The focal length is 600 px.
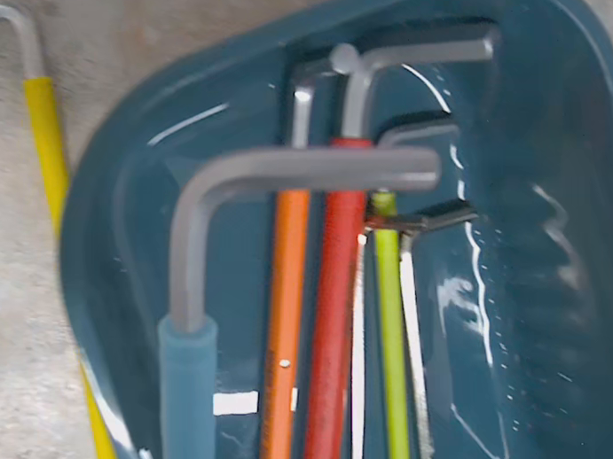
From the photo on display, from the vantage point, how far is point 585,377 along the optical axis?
0.238m

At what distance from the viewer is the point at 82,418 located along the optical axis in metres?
0.216

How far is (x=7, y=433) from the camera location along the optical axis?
0.681 ft

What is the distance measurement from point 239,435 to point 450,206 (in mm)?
119

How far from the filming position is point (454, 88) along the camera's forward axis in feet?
0.758

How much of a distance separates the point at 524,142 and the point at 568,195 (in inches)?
0.86

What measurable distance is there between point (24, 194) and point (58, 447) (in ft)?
0.301

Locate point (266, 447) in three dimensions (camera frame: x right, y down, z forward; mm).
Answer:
(-18, 80, 238)

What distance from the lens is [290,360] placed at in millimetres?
230

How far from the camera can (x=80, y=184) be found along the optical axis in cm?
14.0

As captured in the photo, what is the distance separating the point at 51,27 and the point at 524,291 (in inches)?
7.83

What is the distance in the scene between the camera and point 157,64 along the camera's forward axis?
197 mm

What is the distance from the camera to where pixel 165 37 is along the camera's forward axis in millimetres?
196

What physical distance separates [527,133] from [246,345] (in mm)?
122

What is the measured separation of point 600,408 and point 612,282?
0.175 ft

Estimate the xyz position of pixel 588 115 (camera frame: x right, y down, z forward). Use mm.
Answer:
(81, -32, 192)

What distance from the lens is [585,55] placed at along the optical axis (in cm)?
18.2

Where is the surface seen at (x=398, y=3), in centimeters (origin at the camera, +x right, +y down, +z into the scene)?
(2.3, -5.6, 16.1)
